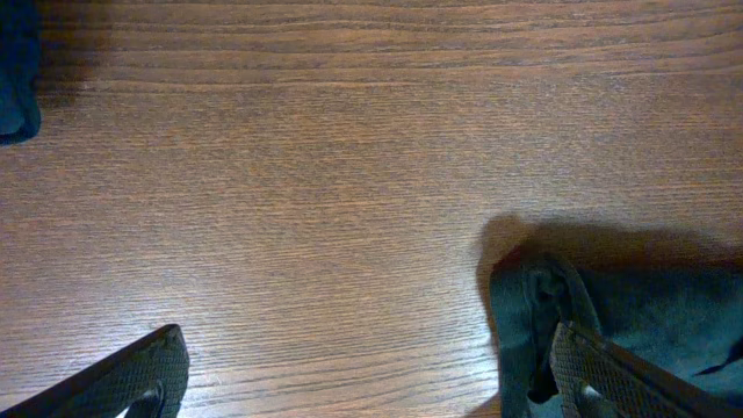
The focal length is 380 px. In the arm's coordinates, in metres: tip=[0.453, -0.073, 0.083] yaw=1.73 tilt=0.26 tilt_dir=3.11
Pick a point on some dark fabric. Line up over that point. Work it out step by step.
Dark fabric: pixel (666, 312)
Where the gripper would land: (362, 242)
Error right in the picture: about 0.154 m
Error up in the picture: about -0.036 m
Picture right, in the arm's axes = (cos(yaw), sin(yaw)) = (cos(1.73), sin(1.73)) = (-0.159, 0.987)
Picture up, in the arm's axes = (-sin(yaw), cos(yaw)) = (-0.987, -0.159)
Move = error right * picture right + error up * picture up = 0.154 * (-0.159, 0.987) + (-0.036) * (-0.987, -0.159) = (0.011, 0.158) m
Goal = tip + move = (0.453, -0.073) + (0.011, 0.158) = (0.464, 0.085) m
Length of the move = sqrt(0.011^2 + 0.158^2) = 0.158 m
Already lined up (within 0.02 m)? 0.158 >= 0.02, so no
